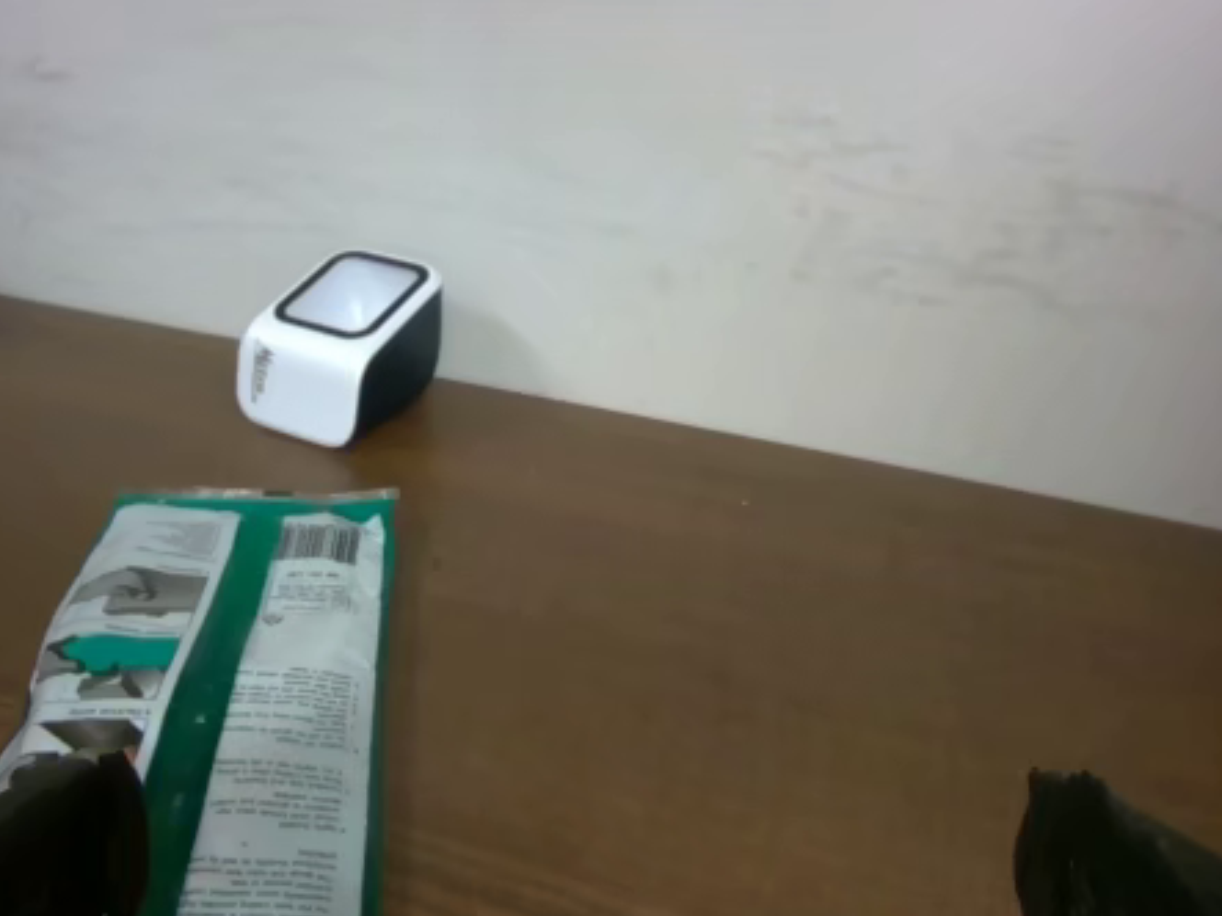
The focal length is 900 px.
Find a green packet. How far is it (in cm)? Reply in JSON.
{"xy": [213, 655], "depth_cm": 33.8}
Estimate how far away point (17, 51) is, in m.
0.624
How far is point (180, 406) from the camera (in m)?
0.577
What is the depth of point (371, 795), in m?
0.296
